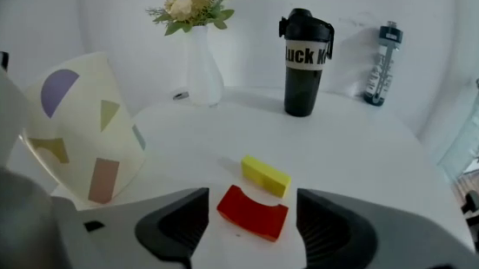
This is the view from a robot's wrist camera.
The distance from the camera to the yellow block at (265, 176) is 5.4 inches.
